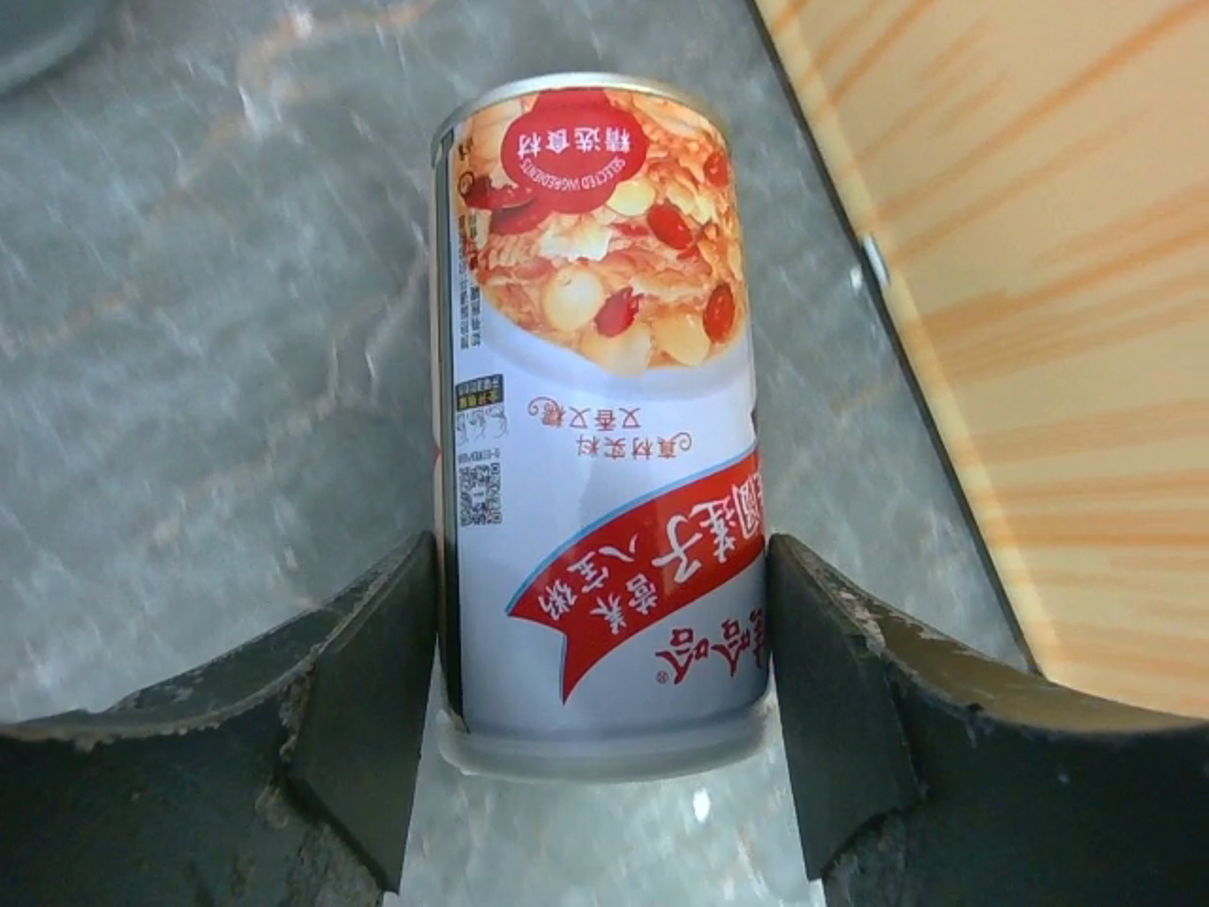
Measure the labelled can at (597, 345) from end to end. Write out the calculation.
Physical span ≈ 11.6 cm
Opposite edges: (592, 74), (605, 778)
Span in pixels = √((605 - 592)² + (778 - 74)²) = 704 px
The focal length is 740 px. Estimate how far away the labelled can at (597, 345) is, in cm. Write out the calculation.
Distance = focal length · physical span / span in pixels = 740 · 11.6 / 704 = 12.2 cm
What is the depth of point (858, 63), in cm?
18.7
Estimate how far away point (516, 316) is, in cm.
12.2
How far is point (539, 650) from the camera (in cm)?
11.6
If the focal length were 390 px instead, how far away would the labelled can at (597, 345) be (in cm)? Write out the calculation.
Distance = focal length · physical span / span in pixels = 390 · 11.6 / 704 = 6.4 cm
